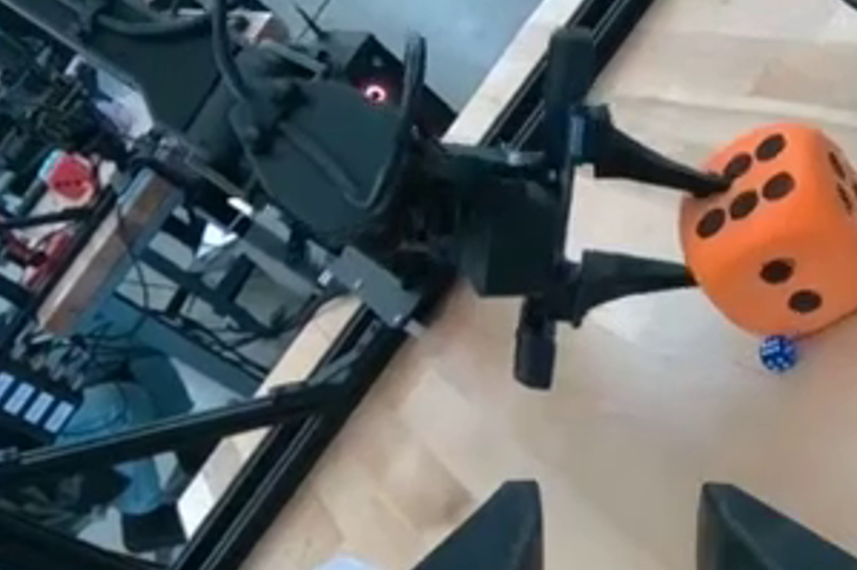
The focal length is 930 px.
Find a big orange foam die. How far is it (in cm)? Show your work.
Position in the image: (786, 256)
Opposite edges: (732, 141), (825, 325)
Apparent size = √((825 - 732)² + (325 - 141)²) = 206 px
Actual size ≈ 10.7 cm
Depth = focal length × actual size / apparent size = 930 × 10.7 / 206 = 48.3 cm
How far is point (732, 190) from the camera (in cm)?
47.0
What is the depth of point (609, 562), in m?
0.51
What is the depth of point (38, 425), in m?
1.98
